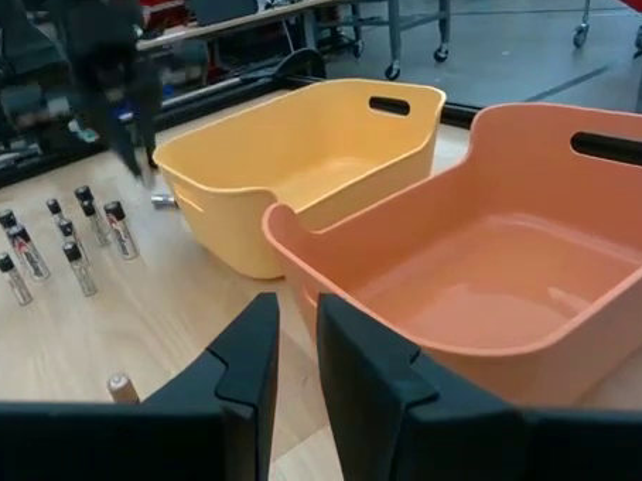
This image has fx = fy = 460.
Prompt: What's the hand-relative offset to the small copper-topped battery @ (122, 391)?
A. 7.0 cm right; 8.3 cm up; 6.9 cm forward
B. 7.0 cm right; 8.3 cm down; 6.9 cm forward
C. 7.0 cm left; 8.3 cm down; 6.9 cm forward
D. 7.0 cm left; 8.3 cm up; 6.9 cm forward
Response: C. 7.0 cm left; 8.3 cm down; 6.9 cm forward

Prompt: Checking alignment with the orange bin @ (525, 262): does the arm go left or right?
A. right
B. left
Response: A. right

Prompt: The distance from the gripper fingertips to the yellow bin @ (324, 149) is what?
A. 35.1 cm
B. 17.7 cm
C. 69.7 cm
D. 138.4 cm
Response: A. 35.1 cm

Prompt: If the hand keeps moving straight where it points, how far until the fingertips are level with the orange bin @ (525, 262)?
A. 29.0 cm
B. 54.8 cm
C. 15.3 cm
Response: C. 15.3 cm

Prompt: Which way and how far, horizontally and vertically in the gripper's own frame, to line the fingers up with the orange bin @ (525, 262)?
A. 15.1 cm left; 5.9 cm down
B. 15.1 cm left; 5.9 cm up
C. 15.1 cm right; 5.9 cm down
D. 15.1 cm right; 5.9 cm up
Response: C. 15.1 cm right; 5.9 cm down

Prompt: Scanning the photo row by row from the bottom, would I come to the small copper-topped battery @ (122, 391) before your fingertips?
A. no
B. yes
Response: B. yes

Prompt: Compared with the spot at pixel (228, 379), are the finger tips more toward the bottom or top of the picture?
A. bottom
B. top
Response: B. top

